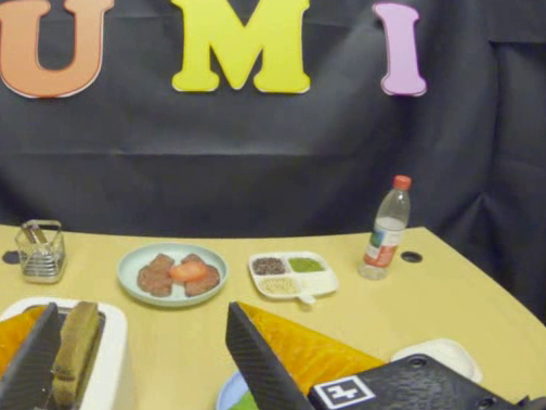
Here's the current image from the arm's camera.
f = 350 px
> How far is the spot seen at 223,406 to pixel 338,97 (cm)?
85.1 cm
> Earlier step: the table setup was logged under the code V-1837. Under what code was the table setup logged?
The table setup was logged under the code V-1837.
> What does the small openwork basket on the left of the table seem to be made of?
It seems to be made of metal wire.
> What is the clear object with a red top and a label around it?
It is a plastic bottle.
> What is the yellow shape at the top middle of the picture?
A letter M
